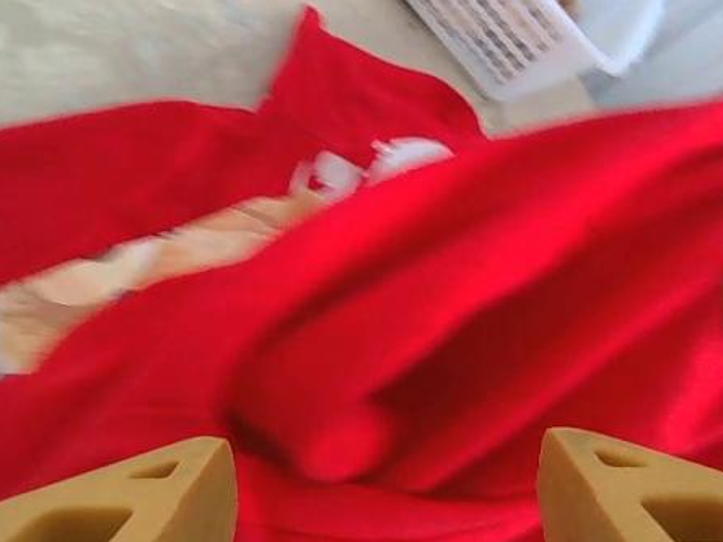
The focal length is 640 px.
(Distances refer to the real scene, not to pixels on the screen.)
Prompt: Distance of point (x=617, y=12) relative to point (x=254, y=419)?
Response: 57.2 cm

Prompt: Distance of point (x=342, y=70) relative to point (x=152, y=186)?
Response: 16.1 cm

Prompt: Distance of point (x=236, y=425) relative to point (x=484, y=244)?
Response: 6.4 cm

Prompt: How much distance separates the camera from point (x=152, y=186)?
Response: 29.2 cm

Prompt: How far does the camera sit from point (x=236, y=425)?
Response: 13.7 cm

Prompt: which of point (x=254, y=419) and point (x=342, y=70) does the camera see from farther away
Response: Point (x=342, y=70)

